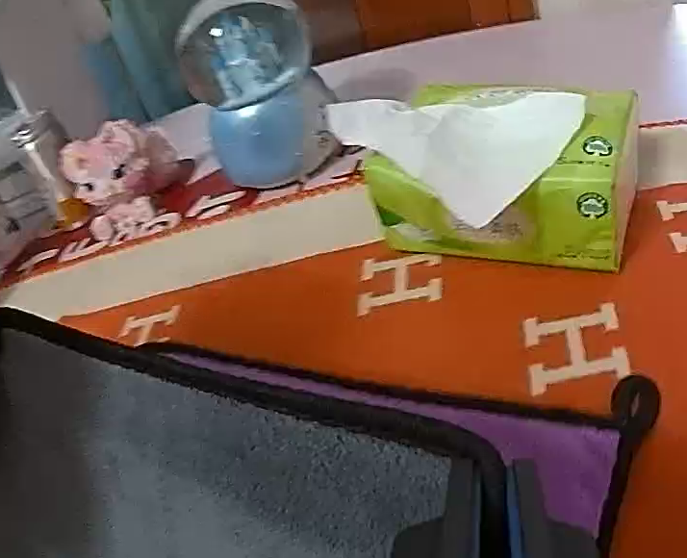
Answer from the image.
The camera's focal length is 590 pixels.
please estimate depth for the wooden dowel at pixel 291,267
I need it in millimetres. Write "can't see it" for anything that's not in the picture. can't see it
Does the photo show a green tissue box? Yes.
